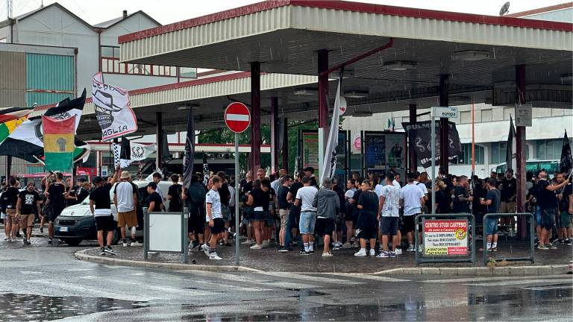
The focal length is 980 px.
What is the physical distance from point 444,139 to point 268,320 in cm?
1785

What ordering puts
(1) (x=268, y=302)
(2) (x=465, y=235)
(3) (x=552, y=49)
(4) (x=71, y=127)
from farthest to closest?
(4) (x=71, y=127), (3) (x=552, y=49), (2) (x=465, y=235), (1) (x=268, y=302)

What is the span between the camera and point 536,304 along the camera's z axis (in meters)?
12.0

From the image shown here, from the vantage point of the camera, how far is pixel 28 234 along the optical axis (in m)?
25.9

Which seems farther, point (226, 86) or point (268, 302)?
point (226, 86)

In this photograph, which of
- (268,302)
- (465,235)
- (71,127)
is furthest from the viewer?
(71,127)

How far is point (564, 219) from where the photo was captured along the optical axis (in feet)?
75.2

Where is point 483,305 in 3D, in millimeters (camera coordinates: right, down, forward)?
(2417, 1775, 12070)

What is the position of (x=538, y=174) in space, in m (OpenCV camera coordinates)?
(5.99, 0.33, 23.34)

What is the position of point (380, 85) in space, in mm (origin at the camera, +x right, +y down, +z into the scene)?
(3040, -2458, 31875)

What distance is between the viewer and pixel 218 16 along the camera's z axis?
20.8 meters

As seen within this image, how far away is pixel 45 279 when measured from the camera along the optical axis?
53.0 feet

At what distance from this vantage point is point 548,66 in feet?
86.0

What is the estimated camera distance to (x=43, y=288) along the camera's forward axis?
14.8 m

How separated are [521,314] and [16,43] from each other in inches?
2624

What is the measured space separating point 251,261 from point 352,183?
4.66 metres

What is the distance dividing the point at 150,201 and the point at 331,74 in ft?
22.6

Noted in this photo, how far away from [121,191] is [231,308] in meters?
11.4

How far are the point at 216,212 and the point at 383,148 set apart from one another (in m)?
11.3

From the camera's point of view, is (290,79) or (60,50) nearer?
(290,79)

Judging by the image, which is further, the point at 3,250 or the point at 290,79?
the point at 290,79

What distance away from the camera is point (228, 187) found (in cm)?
2452

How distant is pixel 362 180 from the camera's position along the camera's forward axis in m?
22.7
